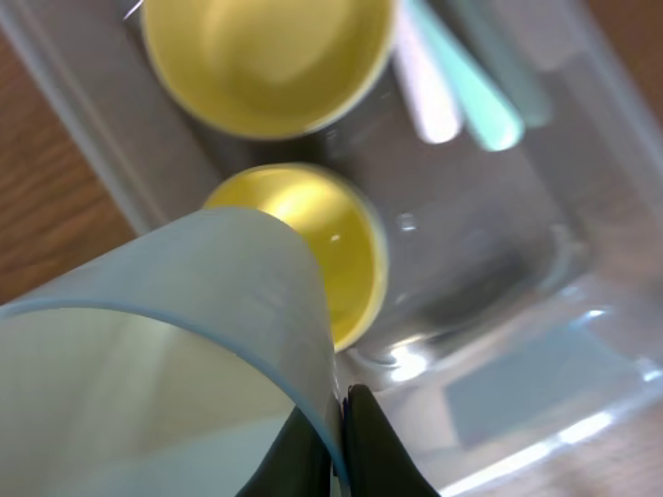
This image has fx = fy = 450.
What distance is there between the spot at column 195, row 131 and the spot at column 118, row 182, in centimetres? 6.3 centimeters
Between the spot at column 590, row 118 and the spot at column 283, row 47, how far is it, in centimetres? 17.5 centimeters
What's the z-distance of the spot at column 118, row 182 from the camera, in centimetres? 29.2 centimeters
How far into the scene is the spot at column 576, row 377, counting from the camera, in centimetres? 19.7 centimeters
